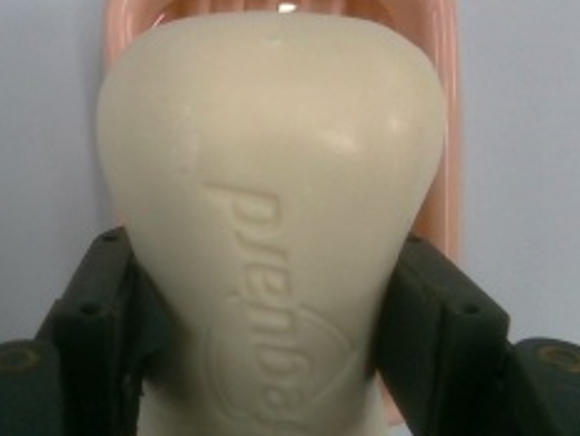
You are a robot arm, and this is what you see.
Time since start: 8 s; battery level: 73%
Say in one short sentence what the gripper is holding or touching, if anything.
The gripper's dark fingers appear to be holding a cream bar of soap.
I'd like to know which is nearer the camera: the point at x=255, y=429 or the pink soap dish at pixel x=441, y=28.
the point at x=255, y=429
What's the distance from my viewpoint to the point at x=175, y=357?
~81 millimeters
So how far away from us is the point at x=33, y=352 in this picture?
~64 millimeters
How far is the point at x=175, y=357 to the pink soap dish at pixel x=441, y=28?
~110 millimeters
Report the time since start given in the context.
8 seconds
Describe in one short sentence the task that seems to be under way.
The gripper seems to be picking up a bar of soap from a dish or placing it there.
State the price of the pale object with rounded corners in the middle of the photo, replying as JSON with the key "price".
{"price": "can't tell from the photo"}
